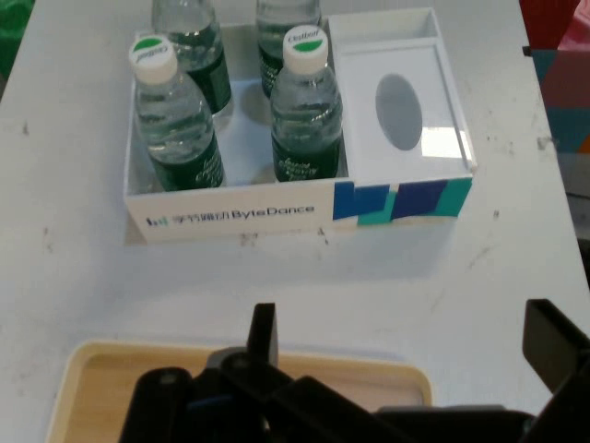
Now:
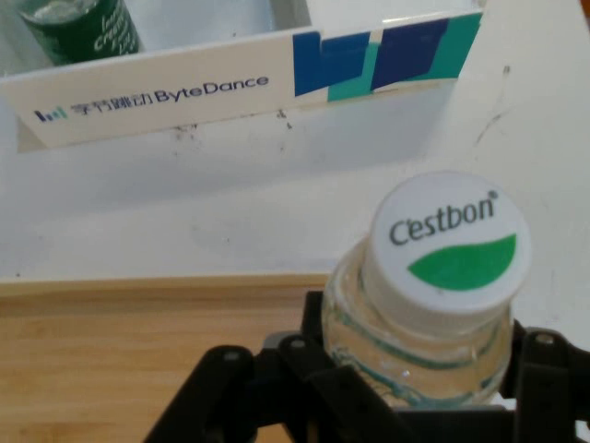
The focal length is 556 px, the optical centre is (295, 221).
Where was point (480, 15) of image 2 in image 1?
[471, 178]
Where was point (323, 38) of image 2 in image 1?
[356, 186]
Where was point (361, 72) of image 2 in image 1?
[383, 208]
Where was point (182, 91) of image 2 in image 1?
[251, 212]
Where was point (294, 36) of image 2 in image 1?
[336, 183]
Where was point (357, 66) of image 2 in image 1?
[380, 204]
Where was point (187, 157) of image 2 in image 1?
[248, 258]
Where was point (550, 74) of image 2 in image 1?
[531, 220]
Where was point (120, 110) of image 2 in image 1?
[205, 221]
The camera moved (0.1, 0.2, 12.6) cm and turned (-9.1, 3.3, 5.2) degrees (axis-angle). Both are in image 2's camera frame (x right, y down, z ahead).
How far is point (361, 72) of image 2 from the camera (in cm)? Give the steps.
Same point in image 1: (383, 208)
Lens distortion: small
With the camera's turn undone = (383, 208) rotated by (9.1, -3.3, -5.2) degrees = (346, 112)
Parallax in y = 112 − 72 = 40 px
Pixels from centre = 112 − 221 = -109 px
Depth = (focal length × move down − pixels from centre × move ahead) / parallax = (556 × 0.2 − (-109) × 12.6) / 40 = (111.2 − (-1373.4)) / 40 = 1484.6 / 40 = 37.1 cm
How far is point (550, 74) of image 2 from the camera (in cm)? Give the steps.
Same point in image 1: (531, 220)
Lens distortion: small
With the camera's turn undone = (531, 220) rotated by (9.1, -3.3, -5.2) degrees = (492, 112)
Parallax in x = 492 − 550 = -58 px
Pixels from centre = 492 − 295 = 197 px
Depth = (focal length × move right − pixels from centre × move ahead) / parallax = (556 × 0.1 − 197 × 12.6) / (-58) = (55.6 − 2482.2) / (-58) = -2426.6 / (-58) = 41.8 cm
